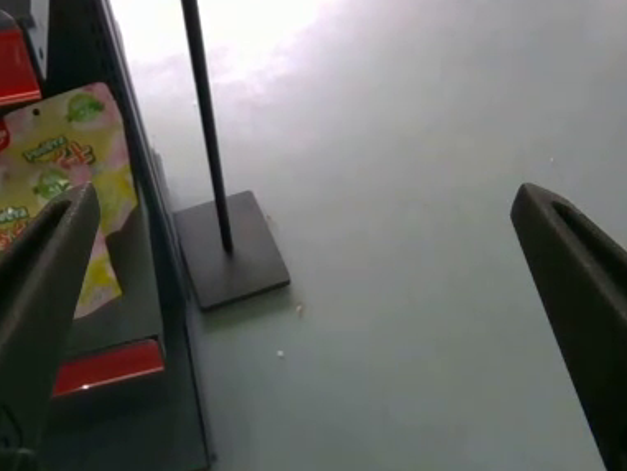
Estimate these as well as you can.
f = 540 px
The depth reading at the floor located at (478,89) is 1.65 m.
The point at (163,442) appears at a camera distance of 0.92 m.
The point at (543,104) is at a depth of 1.63 m.
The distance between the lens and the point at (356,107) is 1.58 m.
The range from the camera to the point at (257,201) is 1.39 m.
